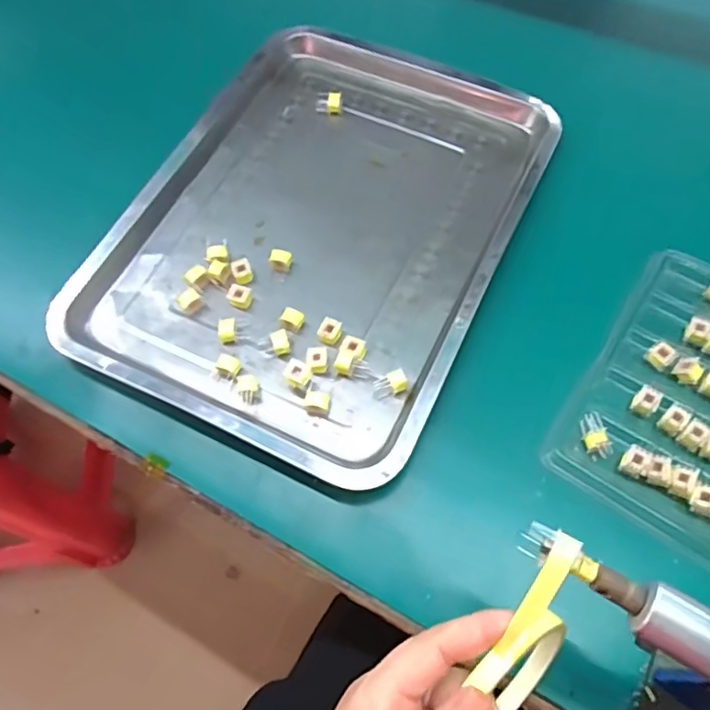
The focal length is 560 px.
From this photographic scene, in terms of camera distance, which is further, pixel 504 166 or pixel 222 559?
pixel 222 559

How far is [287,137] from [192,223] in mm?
123

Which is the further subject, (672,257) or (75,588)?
(75,588)

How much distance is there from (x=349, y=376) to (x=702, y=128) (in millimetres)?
541

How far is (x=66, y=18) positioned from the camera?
3.485 ft

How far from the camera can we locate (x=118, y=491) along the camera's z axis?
3.409 ft

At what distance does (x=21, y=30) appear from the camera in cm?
100.9

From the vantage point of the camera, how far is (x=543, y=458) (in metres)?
0.38

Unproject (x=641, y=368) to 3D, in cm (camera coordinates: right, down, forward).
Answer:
(20.7, 1.0, 40.7)

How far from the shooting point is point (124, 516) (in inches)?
40.85

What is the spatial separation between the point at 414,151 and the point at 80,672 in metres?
1.05

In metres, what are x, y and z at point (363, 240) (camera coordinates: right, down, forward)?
(0.007, -0.094, 0.465)

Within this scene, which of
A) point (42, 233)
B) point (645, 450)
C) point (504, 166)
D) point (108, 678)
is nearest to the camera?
point (645, 450)

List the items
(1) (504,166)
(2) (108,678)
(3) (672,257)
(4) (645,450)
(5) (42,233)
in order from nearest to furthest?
(4) (645,450)
(3) (672,257)
(1) (504,166)
(2) (108,678)
(5) (42,233)

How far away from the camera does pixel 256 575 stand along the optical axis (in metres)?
1.03

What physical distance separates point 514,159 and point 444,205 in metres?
0.08

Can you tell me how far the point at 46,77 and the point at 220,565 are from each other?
984 millimetres

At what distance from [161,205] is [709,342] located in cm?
43.4

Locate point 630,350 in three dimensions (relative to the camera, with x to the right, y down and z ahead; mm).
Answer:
(200, -3, 409)

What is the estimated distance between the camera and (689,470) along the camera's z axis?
1.165 feet

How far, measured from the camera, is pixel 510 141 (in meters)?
0.50

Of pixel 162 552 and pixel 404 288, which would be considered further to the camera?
pixel 162 552

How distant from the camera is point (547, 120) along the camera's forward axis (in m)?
0.49
